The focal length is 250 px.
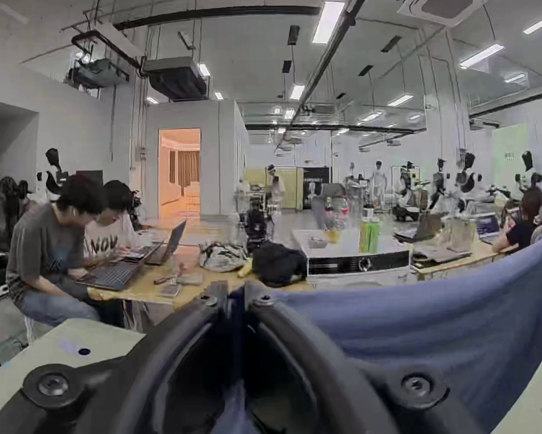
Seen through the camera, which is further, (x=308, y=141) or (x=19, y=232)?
(x=308, y=141)

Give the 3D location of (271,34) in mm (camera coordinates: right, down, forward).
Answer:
(175, -4903, 5599)

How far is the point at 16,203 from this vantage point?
2533mm

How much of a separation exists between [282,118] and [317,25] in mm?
5536

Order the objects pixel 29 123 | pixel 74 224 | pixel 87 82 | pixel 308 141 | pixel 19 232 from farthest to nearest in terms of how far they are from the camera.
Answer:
pixel 308 141
pixel 87 82
pixel 29 123
pixel 74 224
pixel 19 232

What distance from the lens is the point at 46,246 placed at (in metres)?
0.890

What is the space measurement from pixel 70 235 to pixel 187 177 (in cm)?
526.8

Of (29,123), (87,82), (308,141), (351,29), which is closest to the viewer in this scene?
(29,123)

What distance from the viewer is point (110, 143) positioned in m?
4.886

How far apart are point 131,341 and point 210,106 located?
228.34 inches

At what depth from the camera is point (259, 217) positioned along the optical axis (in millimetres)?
2466

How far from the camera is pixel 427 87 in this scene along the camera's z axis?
5.350 metres

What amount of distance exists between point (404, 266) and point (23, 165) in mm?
5425

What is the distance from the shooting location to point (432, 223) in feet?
4.997

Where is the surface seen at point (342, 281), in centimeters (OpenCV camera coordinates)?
(36.2, 32.9, 123.1)

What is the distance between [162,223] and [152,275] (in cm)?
471.1

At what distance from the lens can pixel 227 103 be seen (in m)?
5.690

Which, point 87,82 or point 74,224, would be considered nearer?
point 74,224

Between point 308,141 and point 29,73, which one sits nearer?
point 29,73

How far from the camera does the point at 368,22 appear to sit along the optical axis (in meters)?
4.879

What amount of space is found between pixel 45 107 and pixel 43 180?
1.968 metres

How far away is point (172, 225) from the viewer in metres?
5.285

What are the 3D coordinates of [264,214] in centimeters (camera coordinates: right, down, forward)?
(-6.0, -2.5, 251.5)
